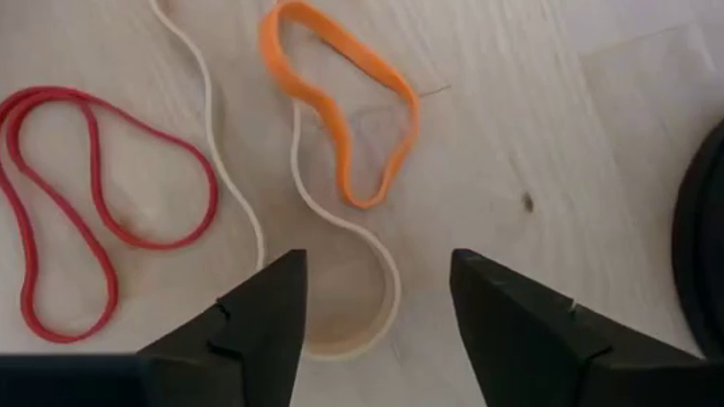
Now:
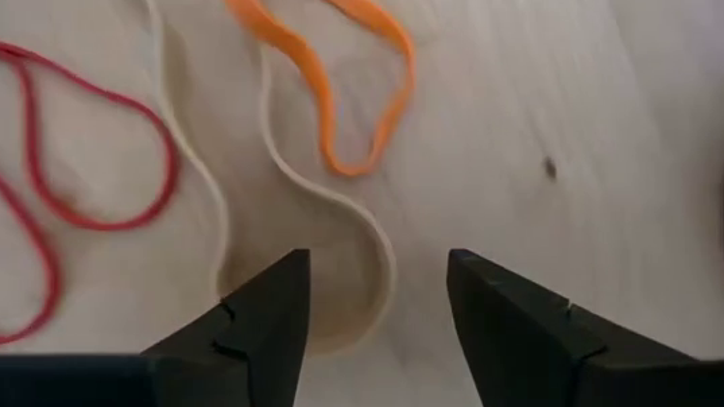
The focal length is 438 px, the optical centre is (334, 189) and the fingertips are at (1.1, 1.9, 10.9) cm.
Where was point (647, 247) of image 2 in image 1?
[607, 270]
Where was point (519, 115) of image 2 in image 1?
[504, 157]
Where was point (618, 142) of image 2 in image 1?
[585, 181]
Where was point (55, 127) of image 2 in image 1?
[116, 161]
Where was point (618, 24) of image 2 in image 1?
[588, 82]
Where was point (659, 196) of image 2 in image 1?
[619, 227]
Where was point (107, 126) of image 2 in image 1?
[159, 161]
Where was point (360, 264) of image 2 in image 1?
[369, 279]
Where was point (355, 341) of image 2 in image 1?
[364, 346]
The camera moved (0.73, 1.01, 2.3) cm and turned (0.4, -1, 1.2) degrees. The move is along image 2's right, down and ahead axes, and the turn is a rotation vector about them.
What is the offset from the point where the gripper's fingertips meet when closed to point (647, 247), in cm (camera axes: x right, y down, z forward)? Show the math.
In image 1: (607, 270)
Lens distortion: small
Corrected for the turn = (607, 270) rotated by (-0.4, 1, -1.2) degrees = (620, 268)
Shift in x = 620 - 647 = -27 px
Pixels from centre = 620 - 334 = 286 px
Depth = (focal length · move right - pixels from centre · move ahead) / shift = (438 · 0.73 - 286 · 2.3) / (-27) = (319.74 - 657.8) / (-27) = -338.06 / (-27) = 12.5 cm
Right of the camera ≈ 9.1 cm
Down from the camera ≈ 1.7 cm
Offset = (right, down, depth) - fingertips = (9.1, 1.7, 12.5) - (1.1, 1.9, 10.9) = (8.0, -0.2, 1.6) cm
Between the fingers? no
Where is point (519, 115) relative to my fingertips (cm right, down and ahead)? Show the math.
In image 1: (504, 157)
Lens distortion: small
Corrected for the turn = (504, 157) rotated by (-0.4, 1, -1.2) degrees = (512, 156)
Shift in y = 156 - 115 = 41 px
Pixels from centre = 156 - 189 = -33 px
Depth = (focal length · move down - pixels from centre · move ahead) / shift = (438 · 1.01 - (-33) · 2.3) / 41 = (442.38 - (-75.9)) / 41 = 518.28 / 41 = 12.6 cm
Right of the camera = (x - centre x) · depth / focal length = (519 - 334) · 12.6 / 438 = 5.3 cm
Down from the camera = (y - centre y) · depth / focal length = (115 - 189) · 12.6 / 438 = -2.1 cm
Offset = (right, down, depth) - fingertips = (5.3, -2.1, 12.6) - (1.1, 1.9, 10.9) = (4.2, -4.0, 1.7) cm
Between the fingers? no
